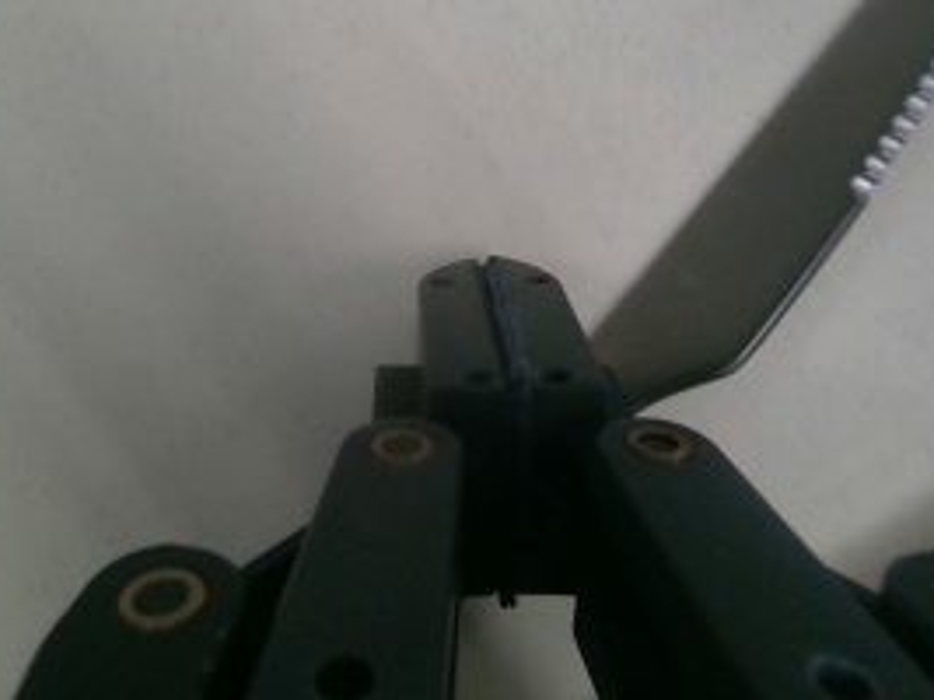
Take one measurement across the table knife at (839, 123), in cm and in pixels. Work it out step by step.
Physical span: about 1.7 cm
Endpoints: (796, 88), (888, 163)
Apparent span = sqrt((888 - 796)^2 + (163 - 88)^2) = 119 px
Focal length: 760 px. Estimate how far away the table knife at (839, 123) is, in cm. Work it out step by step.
Depth = focal length * physical span / apparent span = 760 * 1.7 / 119 = 10.9 cm
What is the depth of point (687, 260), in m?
0.110
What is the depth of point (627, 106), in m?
0.111
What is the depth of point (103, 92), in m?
0.119
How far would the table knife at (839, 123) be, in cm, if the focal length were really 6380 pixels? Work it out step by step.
Depth = focal length * physical span / apparent span = 6380 * 1.7 / 119 = 91.1 cm
